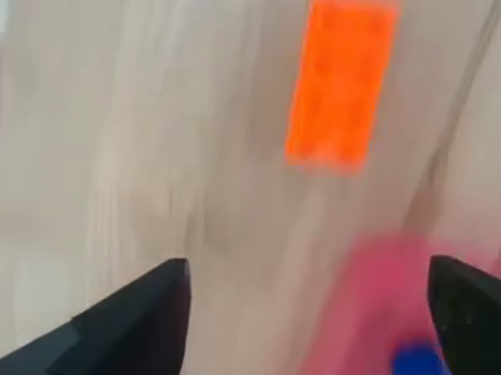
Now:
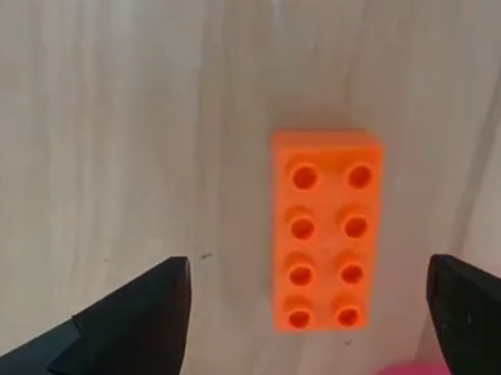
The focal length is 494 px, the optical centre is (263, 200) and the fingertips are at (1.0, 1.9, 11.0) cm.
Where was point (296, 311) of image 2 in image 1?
[307, 140]
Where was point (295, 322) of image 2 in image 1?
[304, 150]
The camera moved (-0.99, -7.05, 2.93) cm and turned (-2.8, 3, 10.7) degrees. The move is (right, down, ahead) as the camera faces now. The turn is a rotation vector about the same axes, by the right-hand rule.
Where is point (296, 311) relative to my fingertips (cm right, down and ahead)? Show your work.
Match in image 1: (307, 140)
Lens distortion: small
Corrected for the turn = (307, 140) rotated by (2.8, -3, -10.7) degrees = (267, 111)
Shift in y = 111 − 311 = -200 px
Pixels from centre = 111 − 200 = -89 px
Depth = (focal length × move down − pixels from centre × move ahead) ÷ shift = (494 × (-7.05) − (-89) × 2.93) ÷ (-200) = (-3482.7 − (-260.77)) ÷ (-200) = -3221.93 ÷ (-200) = 16.1 cm
Right of the camera = (x − centre x) × depth ÷ focal length = (296 − 263) × 16.1 ÷ 494 = 1.1 cm
Down from the camera = (y − centre y) × depth ÷ focal length = (311 − 200) × 16.1 ÷ 494 = 3.6 cm
From the fingertips = (right, down, depth) − fingertips = (1.1, 3.6, 16.1) − (1.0, 1.9, 11.0) = (0.1, 1.7, 5.1) cm
Would the fingertips close on that exact spot? no
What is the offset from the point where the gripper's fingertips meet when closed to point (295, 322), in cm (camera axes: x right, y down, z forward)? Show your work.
Match in image 1: (304, 150)
Lens distortion: small
Corrected for the turn = (304, 150) rotated by (2.8, -3, -10.7) degrees = (266, 121)
Shift in y = 121 − 322 = -201 px
Pixels from centre = 121 − 200 = -79 px
Depth = (focal length × move down − pixels from centre × move ahead) ÷ shift = (494 × (-7.05) − (-79) × 2.93) ÷ (-201) = (-3482.7 − (-231.47)) ÷ (-201) = -3251.23 ÷ (-201) = 16.2 cm
Right of the camera = (x − centre x) × depth ÷ focal length = (295 − 263) × 16.2 ÷ 494 = 1.0 cm
Down from the camera = (y − centre y) × depth ÷ focal length = (322 − 200) × 16.2 ÷ 494 = 4.0 cm
From the fingertips = (right, down, depth) − fingertips = (1.0, 4.0, 16.2) − (1.0, 1.9, 11.0) = (0.0, 2.1, 5.2) cm
Would the fingertips close on that exact spot? no
